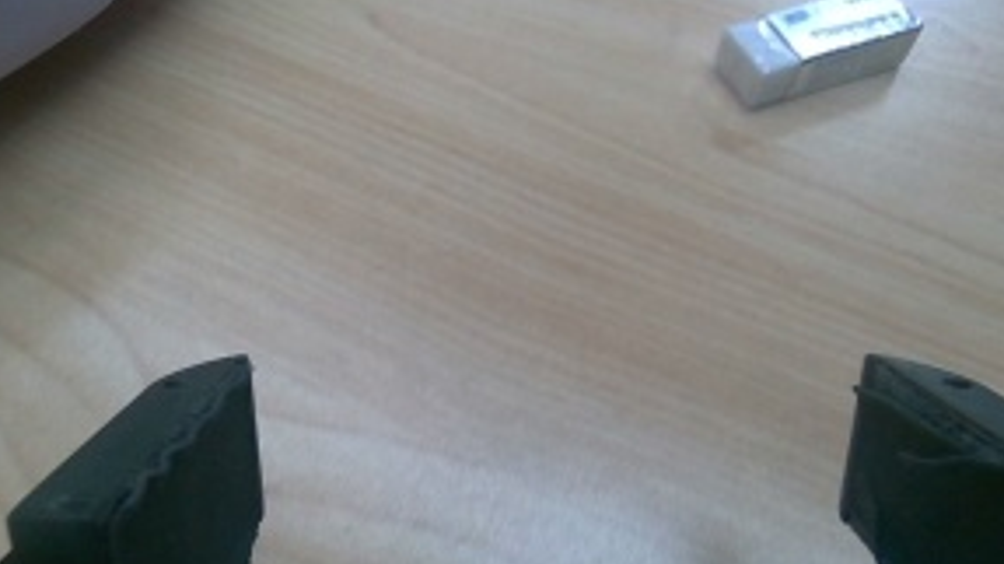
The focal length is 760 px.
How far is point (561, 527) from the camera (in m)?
0.128
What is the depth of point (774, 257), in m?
0.154
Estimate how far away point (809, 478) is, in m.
0.132
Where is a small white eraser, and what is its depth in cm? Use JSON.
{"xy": [837, 40], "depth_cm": 17.0}
